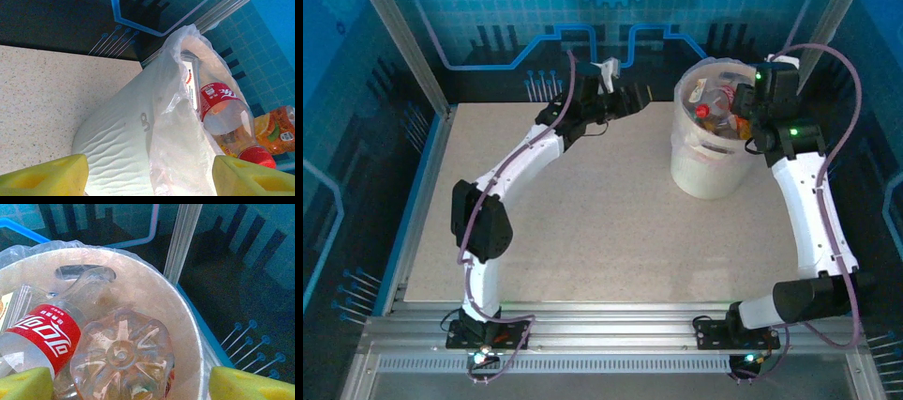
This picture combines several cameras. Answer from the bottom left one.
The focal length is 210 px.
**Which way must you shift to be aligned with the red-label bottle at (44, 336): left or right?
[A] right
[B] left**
[B]

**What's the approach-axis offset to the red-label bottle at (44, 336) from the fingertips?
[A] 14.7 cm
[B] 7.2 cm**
[B]

